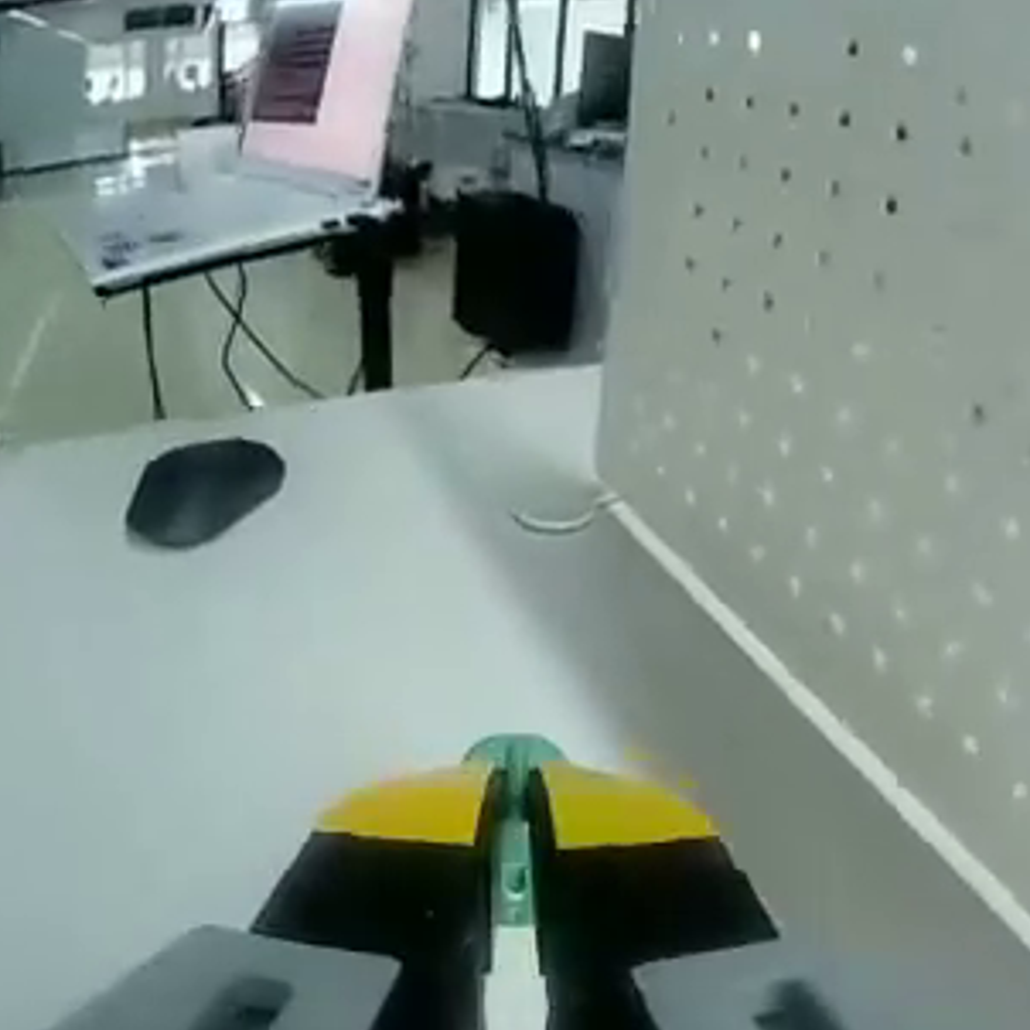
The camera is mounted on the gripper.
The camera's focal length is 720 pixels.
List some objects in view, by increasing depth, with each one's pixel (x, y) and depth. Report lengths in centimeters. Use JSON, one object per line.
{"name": "black computer mouse", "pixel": [189, 496], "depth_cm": 37.2}
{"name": "white standing desk", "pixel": [189, 209], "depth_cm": 61.8}
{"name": "black monitor", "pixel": [601, 97], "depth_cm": 254.9}

